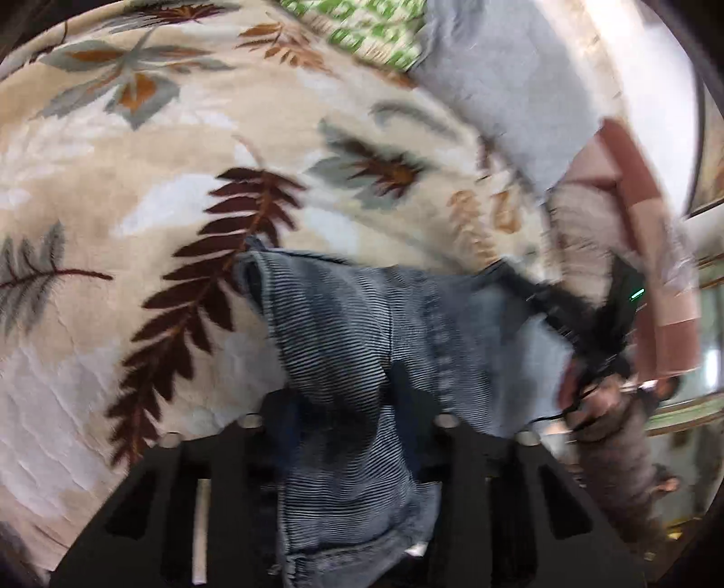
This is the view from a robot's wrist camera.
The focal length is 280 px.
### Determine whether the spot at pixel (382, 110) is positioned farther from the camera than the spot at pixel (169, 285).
Yep

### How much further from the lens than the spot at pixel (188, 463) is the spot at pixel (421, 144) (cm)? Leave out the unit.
25.4

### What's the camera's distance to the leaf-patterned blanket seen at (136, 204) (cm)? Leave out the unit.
11.8

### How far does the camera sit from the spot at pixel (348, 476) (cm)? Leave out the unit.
11.2

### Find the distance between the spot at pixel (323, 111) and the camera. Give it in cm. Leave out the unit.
22.3

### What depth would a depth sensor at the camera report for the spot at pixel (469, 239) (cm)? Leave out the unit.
32.6

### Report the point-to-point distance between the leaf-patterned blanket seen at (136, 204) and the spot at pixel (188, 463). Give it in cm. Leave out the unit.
13.7

